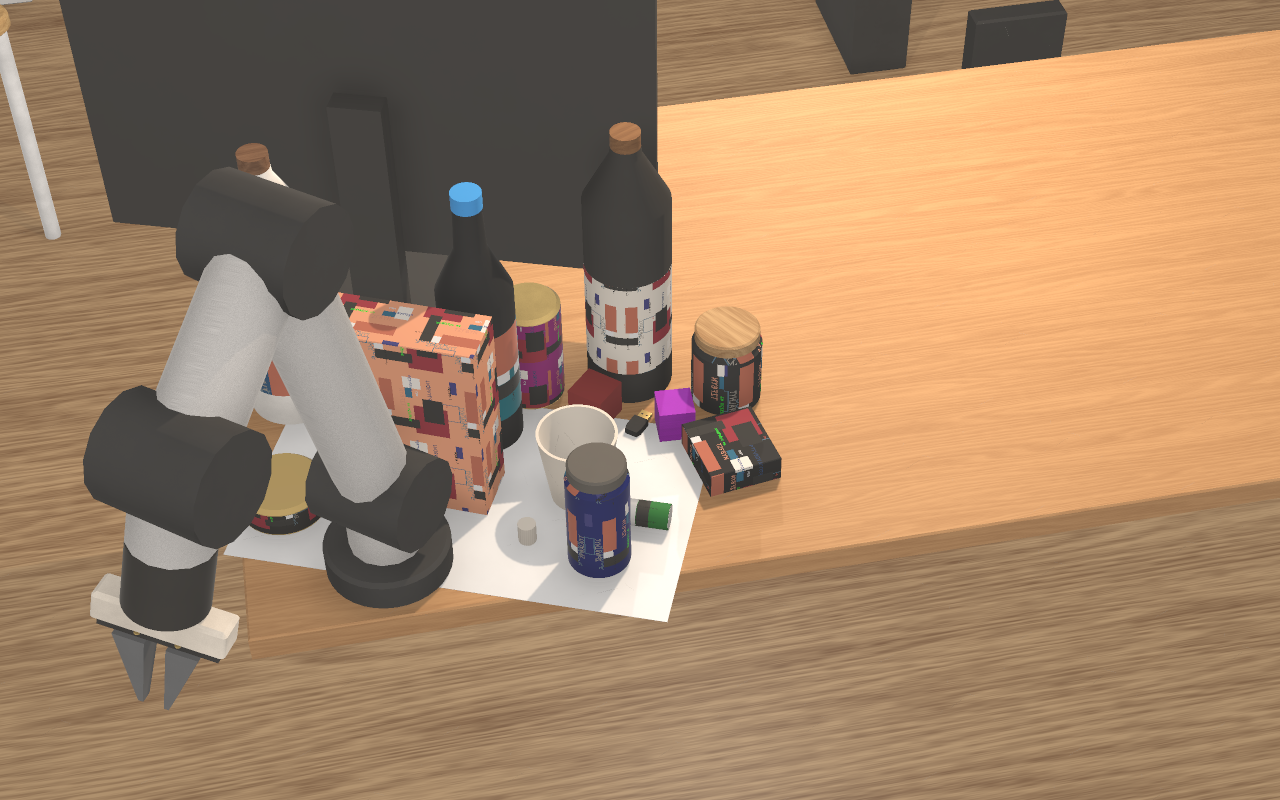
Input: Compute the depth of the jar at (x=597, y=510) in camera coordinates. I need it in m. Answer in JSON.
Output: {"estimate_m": 1.81}
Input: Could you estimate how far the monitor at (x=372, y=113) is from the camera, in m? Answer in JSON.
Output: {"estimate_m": 1.96}
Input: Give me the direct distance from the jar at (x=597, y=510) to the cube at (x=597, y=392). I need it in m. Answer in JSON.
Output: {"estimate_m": 0.23}
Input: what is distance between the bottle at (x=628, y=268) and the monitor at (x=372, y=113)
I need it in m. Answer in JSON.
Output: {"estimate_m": 0.30}
